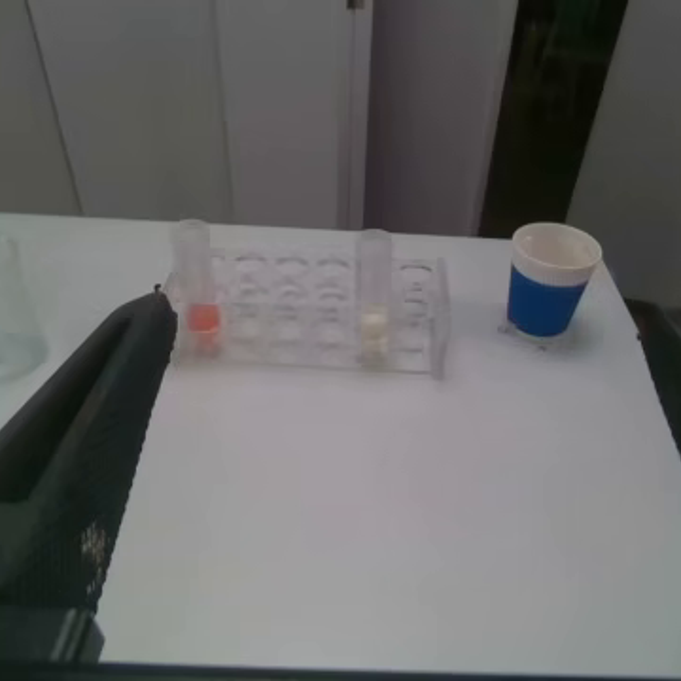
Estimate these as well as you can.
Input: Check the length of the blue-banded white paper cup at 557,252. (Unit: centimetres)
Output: 10.3 cm.
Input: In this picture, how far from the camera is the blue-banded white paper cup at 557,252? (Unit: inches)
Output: 21.7 in.
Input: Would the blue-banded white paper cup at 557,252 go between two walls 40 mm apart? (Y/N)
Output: N.
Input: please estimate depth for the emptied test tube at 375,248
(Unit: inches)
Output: 19.0 in.
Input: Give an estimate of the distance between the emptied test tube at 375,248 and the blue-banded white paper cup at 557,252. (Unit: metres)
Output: 0.178 m.
